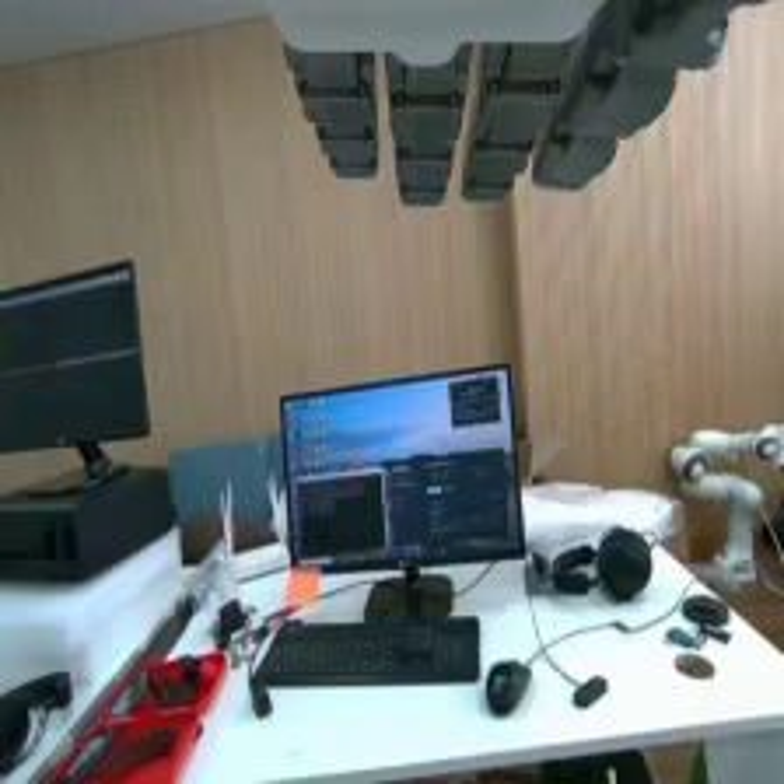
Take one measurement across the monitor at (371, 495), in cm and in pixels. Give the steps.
Physical span ≈ 52.8 cm
Opposite edges: (289, 502), (516, 484)
Span in the image = √((516 - 289)² + (502 - 484)²) = 228 px
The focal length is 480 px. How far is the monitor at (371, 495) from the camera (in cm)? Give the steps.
Depth = focal length × physical span / span in the image = 480 × 52.8 / 228 = 111.2 cm
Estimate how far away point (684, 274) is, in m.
2.538
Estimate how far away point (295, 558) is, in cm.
114.0
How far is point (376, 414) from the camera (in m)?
1.118
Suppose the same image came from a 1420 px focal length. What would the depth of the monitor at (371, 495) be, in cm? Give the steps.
Depth = focal length × physical span / span in the image = 1420 × 52.8 / 228 = 328.8 cm
